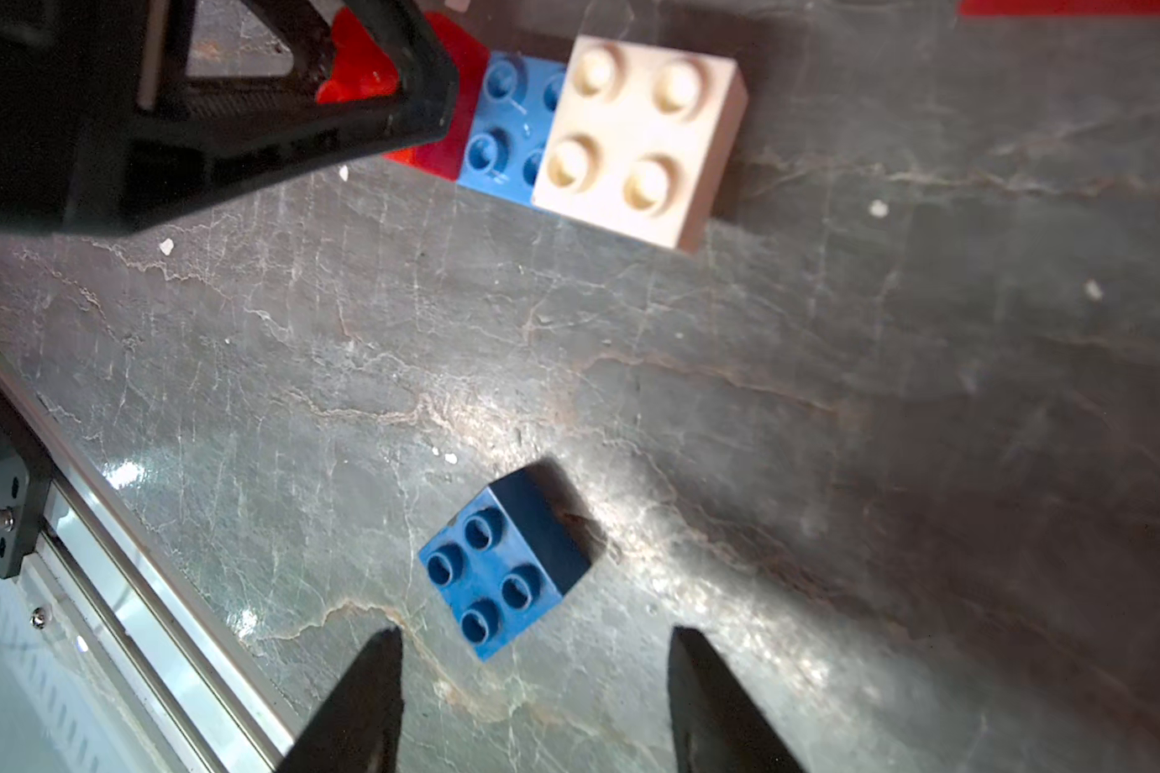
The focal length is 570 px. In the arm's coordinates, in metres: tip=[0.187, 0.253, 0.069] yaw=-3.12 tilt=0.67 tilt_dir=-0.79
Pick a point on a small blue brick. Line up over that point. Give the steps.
Small blue brick: at (505, 564)
Spot straight below the gripper: (640, 557)
Error right in the image ~ -0.029 m
Error up in the image ~ 0.000 m
Image right, in the arm's axes = (cos(yaw), sin(yaw)) = (cos(-3.12), sin(-3.12)) = (-1.000, -0.022)
Image up, in the arm's axes = (-sin(yaw), cos(yaw)) = (0.022, -1.000)
Move = error right * image right + error up * image up = -0.029 * (-1.000, -0.022) + 0.000 * (0.022, -1.000) = (0.029, 0.001) m
New position = tip + move = (0.187, 0.253) + (0.029, 0.001) = (0.216, 0.254) m
Length of the move = sqrt(0.029**2 + 0.001**2) = 0.029 m
Already lined up (within 0.02 m)? 0.029 >= 0.02, so no
